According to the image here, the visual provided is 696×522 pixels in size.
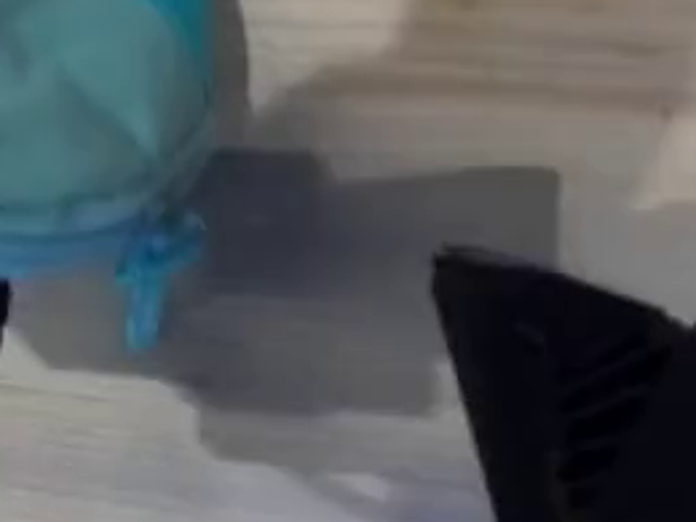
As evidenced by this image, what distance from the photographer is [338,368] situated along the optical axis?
241 mm

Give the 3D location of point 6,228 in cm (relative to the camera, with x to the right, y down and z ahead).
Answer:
(-5.8, -0.5, 16.1)

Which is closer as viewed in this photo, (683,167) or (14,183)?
(14,183)

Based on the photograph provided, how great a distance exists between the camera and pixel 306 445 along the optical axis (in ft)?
0.81

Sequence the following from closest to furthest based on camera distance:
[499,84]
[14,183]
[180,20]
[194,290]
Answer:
[14,183] < [180,20] < [499,84] < [194,290]

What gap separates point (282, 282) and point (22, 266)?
0.267 ft

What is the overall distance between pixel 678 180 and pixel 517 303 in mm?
66

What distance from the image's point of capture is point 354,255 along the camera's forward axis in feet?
0.76

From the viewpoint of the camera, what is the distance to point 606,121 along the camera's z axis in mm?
216

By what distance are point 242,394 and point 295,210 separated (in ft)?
0.17

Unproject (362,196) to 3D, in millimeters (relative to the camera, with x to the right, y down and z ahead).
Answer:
(3, -15, 226)

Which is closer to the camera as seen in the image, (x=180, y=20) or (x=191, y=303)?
(x=180, y=20)

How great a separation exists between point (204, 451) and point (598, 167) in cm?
11.8

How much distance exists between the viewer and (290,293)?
23.5 cm

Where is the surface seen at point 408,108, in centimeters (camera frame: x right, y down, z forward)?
(1.3, -3.4, 21.8)

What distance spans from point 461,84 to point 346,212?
0.04 m

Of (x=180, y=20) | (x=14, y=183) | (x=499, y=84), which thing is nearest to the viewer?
(x=14, y=183)

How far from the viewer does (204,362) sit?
24.3cm

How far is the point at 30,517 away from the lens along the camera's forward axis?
0.864 ft

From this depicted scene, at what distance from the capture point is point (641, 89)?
213mm

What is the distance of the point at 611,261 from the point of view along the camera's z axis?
0.743ft
